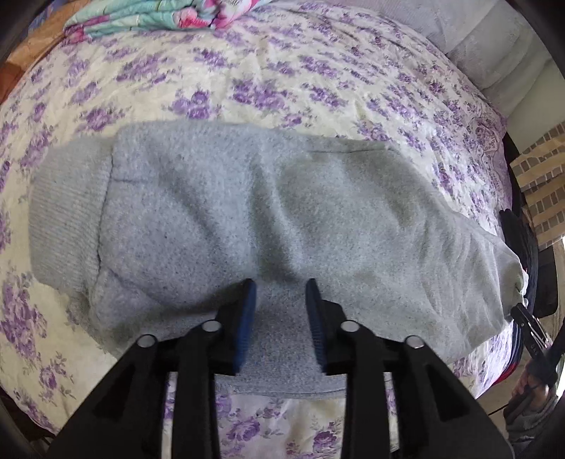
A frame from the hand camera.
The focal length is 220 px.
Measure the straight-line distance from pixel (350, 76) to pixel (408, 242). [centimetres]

Around 31.3 cm, point to point.

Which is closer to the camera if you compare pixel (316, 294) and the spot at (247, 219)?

Closer: pixel (316, 294)

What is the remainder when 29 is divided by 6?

The remainder is 5.

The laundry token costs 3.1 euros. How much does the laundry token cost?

The laundry token costs 3.1 euros.

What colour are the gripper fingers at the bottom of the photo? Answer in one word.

Black

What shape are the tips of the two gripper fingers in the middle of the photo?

They are narrow and taper towards their ends.

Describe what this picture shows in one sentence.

A rumpled piece of grey fabric lies on a floral-patterned cloth, with a gripper's two fingers reaching in from the bottom.

